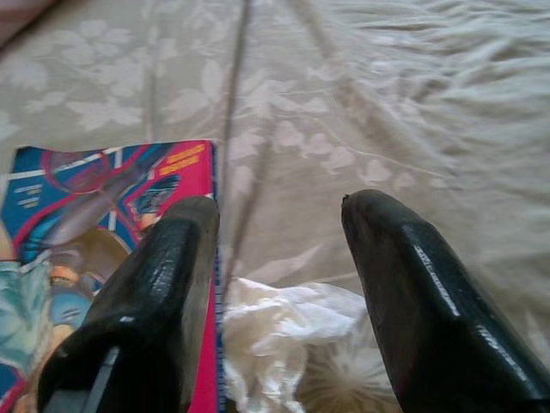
Question: How far away does pixel (260, 83) sit from the point where this was shot?
(A) 26.4 inches
(B) 12.6 inches
(C) 18.2 inches
Answer: (B)

Question: Need the closer of pixel (226, 77) and the crumpled white wrapper at (292, 336) to the camera.
(A) pixel (226, 77)
(B) the crumpled white wrapper at (292, 336)
Answer: (B)

Question: Estimate the camera's range to pixel (227, 305).
(A) 5.8 inches
(B) 8.5 inches
(C) 2.7 inches
(D) 4.0 inches
Answer: (B)

